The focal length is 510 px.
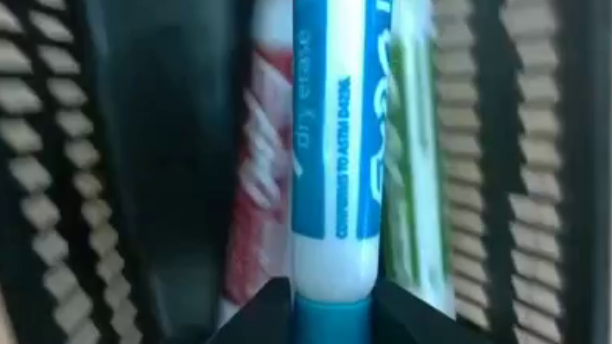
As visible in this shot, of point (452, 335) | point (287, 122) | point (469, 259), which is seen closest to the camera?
point (452, 335)

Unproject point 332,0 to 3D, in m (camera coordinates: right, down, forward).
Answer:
(0.004, -0.027, 0.082)

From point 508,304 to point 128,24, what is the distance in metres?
0.119

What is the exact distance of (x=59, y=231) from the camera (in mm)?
92

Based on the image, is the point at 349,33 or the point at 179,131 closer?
the point at 349,33

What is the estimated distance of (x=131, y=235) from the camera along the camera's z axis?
0.126 metres

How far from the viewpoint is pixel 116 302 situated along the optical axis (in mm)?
109

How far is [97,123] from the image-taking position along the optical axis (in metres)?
0.118

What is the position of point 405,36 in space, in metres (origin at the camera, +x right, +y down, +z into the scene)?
(0.024, -0.032, 0.124)

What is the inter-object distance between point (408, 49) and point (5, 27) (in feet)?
0.281

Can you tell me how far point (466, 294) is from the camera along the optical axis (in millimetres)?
139

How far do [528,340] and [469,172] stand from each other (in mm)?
45

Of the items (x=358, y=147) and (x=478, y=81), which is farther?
(x=478, y=81)

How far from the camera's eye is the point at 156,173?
12.8cm

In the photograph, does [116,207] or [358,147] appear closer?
[358,147]

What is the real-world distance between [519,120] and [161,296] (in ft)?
0.325

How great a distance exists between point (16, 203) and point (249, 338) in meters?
0.044

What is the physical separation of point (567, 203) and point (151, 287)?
0.102m

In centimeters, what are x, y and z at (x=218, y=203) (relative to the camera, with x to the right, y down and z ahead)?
(-2.3, 0.8, 13.2)

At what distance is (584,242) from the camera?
0.109 m

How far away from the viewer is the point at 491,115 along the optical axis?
0.125m

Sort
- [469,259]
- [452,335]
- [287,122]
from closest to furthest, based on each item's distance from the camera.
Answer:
[452,335], [287,122], [469,259]

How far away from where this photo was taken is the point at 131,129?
0.410 ft
